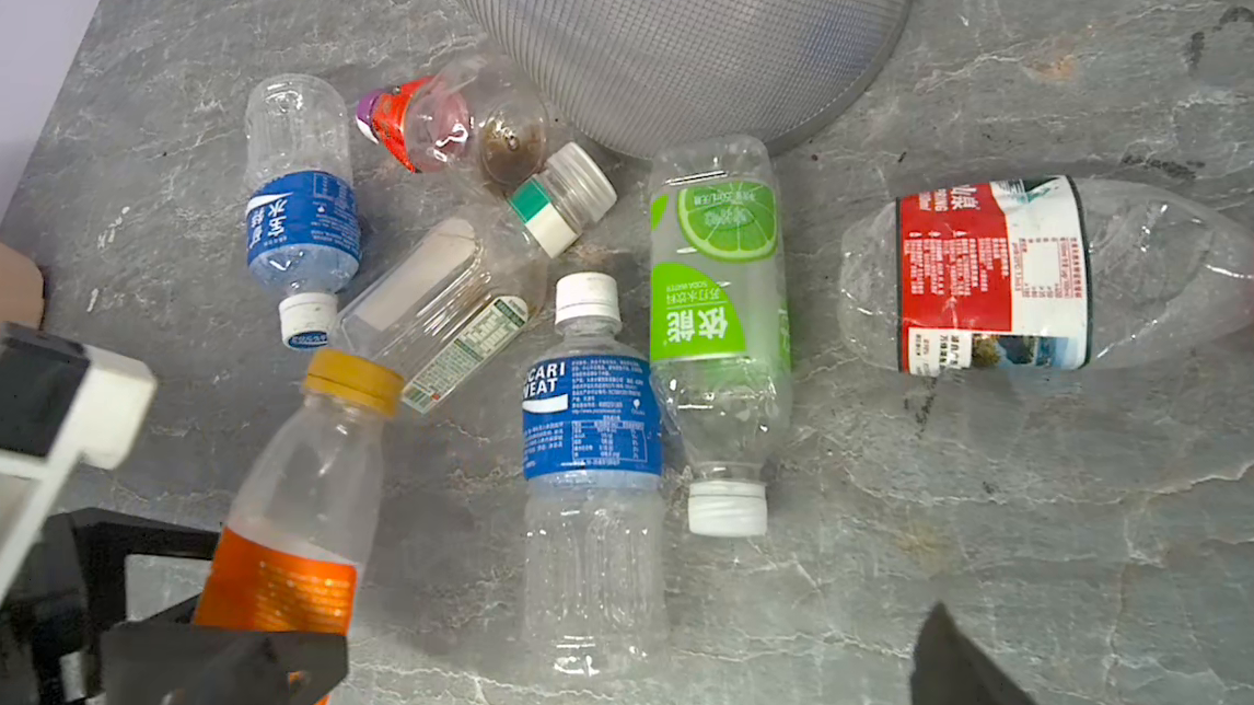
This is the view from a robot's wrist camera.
Prompt: For a two-finger grasp, how wide is the white-capped blue bottle near 299,210?
Response: Approximately 2.4 inches.

Prompt: Tell me the distance from the viewpoint to the white-capped blue bottle near 299,210.
Response: Around 16.9 inches.

Prompt: How distant is the white cap near 730,511 from the white-capped blue bottle near 299,210?
Response: ~11.4 inches

Prompt: how long is the thing, the white-capped blue bottle near 299,210
Response: That's around 6.5 inches.

